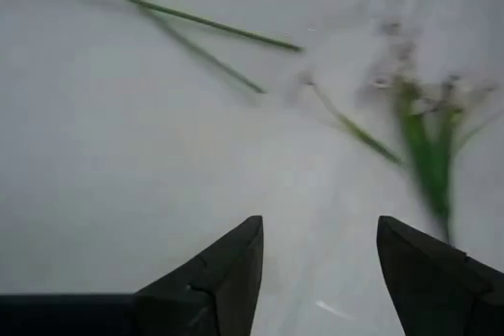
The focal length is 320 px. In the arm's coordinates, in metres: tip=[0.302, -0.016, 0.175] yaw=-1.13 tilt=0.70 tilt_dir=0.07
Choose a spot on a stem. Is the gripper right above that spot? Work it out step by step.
Stem: at (252, 37)
Going straight down, the gripper lands at: (246, 257)
Offset right in the picture ≈ -0.006 m
Offset up in the picture ≈ 0.219 m
Picture right, in the arm's axes = (cos(yaw), sin(yaw)) = (cos(-1.13), sin(-1.13)) = (0.427, -0.904)
Picture up, in the arm's axes = (-sin(yaw), cos(yaw)) = (0.904, 0.427)
Move = offset right × picture right + offset up × picture up = -0.006 × (0.427, -0.904) + 0.219 × (0.904, 0.427) = (0.195, 0.099) m
Goal = tip + move = (0.302, -0.016) + (0.195, 0.099) = (0.497, 0.083) m
Distance to move = √(0.195² + 0.099²) = 0.219 m
Lined up (within 0.02 m)? 0.219 ≥ 0.02, so no
